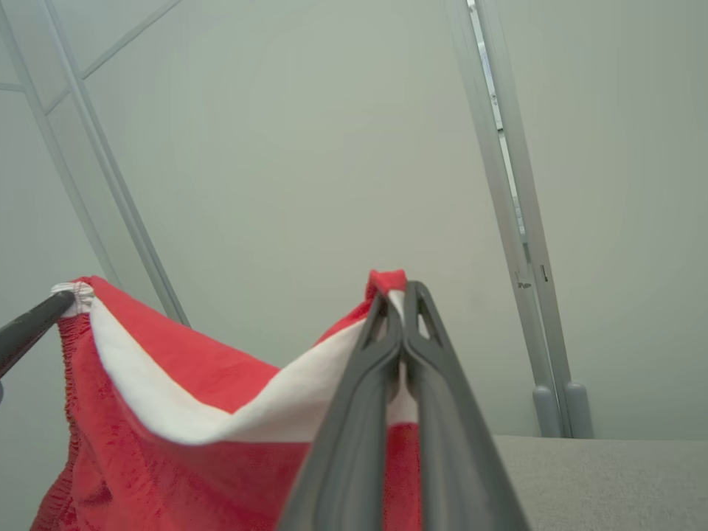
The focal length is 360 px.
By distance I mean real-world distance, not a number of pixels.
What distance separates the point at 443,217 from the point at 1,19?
1271 mm

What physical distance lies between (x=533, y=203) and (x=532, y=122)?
134 mm

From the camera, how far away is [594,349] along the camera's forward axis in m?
0.61

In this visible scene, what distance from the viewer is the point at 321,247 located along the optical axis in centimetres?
82.0

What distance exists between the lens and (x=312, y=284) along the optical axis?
2.812 feet

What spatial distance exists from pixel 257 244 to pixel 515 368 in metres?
0.64

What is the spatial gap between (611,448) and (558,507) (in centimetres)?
11.1

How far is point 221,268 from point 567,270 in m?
0.80

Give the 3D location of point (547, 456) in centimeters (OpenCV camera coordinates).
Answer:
(22.8, 22.6, 40.5)

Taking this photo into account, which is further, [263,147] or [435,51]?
[263,147]

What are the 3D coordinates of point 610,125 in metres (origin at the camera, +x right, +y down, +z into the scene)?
(0.403, -0.222, 0.528)

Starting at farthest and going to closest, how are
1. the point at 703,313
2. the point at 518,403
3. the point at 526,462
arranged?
the point at 518,403, the point at 703,313, the point at 526,462

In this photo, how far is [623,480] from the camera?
33.9 centimetres

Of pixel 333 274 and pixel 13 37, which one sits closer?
pixel 333 274

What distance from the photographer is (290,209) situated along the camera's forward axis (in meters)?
0.83

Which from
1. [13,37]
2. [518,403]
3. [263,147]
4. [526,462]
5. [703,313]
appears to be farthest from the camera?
[13,37]

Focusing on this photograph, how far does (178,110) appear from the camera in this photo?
889 mm

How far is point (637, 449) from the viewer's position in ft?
1.21

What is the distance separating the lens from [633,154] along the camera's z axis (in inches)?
20.53

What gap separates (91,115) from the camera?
1.01 m

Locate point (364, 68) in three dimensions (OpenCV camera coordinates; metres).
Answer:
(0.020, -0.368, 0.675)

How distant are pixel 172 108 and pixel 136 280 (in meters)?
0.47

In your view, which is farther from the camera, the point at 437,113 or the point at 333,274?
the point at 333,274
